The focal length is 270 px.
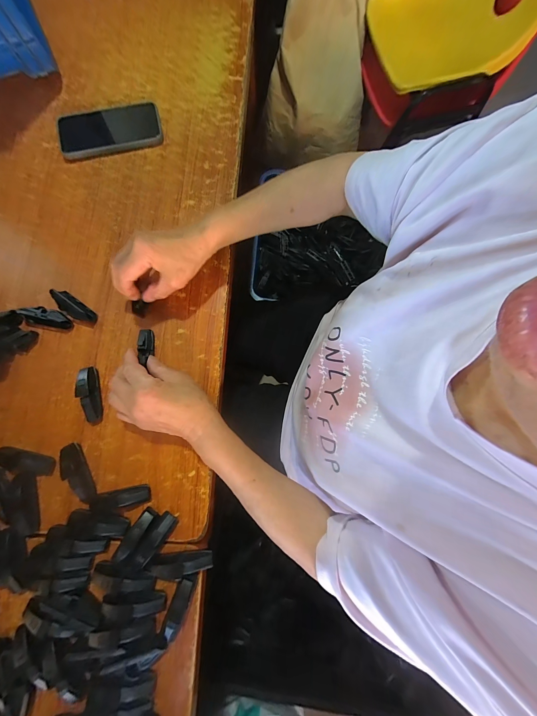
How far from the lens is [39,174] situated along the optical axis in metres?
0.43

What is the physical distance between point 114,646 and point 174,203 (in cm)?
58.7

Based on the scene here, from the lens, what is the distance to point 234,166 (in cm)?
43.7

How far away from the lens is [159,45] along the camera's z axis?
1.549 feet

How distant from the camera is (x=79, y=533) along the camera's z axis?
31.8 centimetres

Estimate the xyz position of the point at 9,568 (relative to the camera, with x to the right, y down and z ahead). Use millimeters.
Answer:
(-311, 252, 322)

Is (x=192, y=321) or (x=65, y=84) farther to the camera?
(x=65, y=84)

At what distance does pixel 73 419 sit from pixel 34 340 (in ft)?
0.43

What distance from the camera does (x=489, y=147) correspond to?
0.20 metres

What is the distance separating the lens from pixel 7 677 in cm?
30.1

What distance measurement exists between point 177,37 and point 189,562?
2.738ft

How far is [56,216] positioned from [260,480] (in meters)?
0.50

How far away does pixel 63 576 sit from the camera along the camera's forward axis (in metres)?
0.32

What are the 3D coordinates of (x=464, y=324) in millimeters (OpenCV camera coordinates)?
(138, -23, 187)

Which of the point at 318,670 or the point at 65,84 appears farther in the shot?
the point at 318,670

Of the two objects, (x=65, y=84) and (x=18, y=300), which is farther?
(x=65, y=84)

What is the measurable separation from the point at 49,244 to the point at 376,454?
0.54 m

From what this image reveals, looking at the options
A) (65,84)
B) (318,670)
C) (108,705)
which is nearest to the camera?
(108,705)

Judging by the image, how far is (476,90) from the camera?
0.84m

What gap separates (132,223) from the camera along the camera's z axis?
1.376ft

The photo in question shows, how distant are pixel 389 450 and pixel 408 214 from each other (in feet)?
0.71

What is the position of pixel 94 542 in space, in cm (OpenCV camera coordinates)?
(-21.1, 22.5, 32.5)

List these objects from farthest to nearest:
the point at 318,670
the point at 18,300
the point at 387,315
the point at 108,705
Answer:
the point at 318,670 > the point at 18,300 > the point at 108,705 > the point at 387,315
